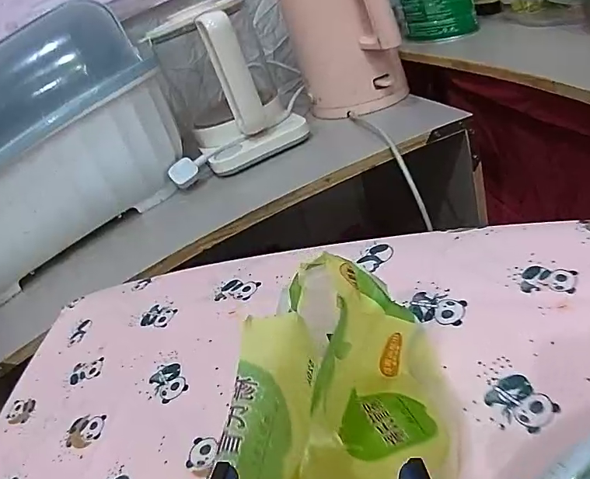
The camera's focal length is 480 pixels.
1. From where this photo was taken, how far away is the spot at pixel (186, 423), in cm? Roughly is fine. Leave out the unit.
26
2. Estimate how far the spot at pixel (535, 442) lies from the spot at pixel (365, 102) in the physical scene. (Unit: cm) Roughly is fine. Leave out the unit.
54
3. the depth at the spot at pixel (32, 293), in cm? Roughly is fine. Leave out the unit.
57
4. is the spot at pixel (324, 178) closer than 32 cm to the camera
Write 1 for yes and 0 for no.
0
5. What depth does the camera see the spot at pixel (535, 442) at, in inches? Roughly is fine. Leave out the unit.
7
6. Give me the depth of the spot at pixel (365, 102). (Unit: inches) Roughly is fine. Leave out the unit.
25
